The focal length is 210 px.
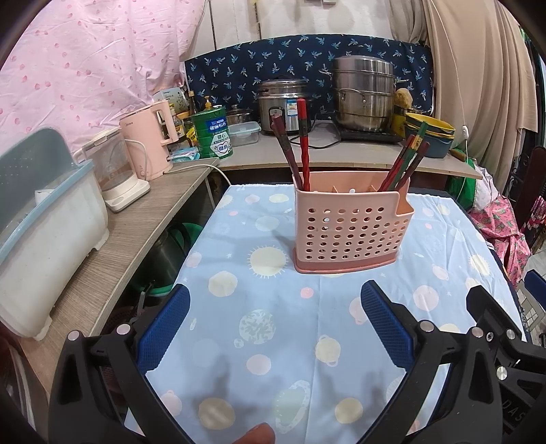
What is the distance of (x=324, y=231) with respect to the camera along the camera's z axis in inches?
10.92

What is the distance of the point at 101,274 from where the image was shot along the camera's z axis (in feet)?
0.953

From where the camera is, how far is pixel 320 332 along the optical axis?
247mm

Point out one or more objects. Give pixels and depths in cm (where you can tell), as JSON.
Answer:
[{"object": "bench", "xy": [505, 273]}, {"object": "pale blue cloth", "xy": [273, 307], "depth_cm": 28.3}, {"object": "pink perforated utensil caddy", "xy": [351, 232], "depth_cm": 27.6}]

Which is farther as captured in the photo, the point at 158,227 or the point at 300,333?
the point at 158,227

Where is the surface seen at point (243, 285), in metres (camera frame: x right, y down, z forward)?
(-0.048, 0.100, 0.317)

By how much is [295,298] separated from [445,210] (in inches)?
18.23

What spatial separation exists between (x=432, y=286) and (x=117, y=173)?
92.8 centimetres

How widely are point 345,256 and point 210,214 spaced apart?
0.600m

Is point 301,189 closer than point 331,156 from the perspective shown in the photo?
Yes

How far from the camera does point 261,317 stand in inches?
10.74

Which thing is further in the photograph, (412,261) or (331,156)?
(331,156)

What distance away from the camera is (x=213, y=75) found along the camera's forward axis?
976 millimetres

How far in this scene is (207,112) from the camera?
622 millimetres

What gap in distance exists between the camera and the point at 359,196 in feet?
0.784

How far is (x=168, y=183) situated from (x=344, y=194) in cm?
51.8

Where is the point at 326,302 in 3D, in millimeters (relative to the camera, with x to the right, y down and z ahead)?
(76, 117, 282)

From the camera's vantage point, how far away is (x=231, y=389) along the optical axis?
0.627 feet
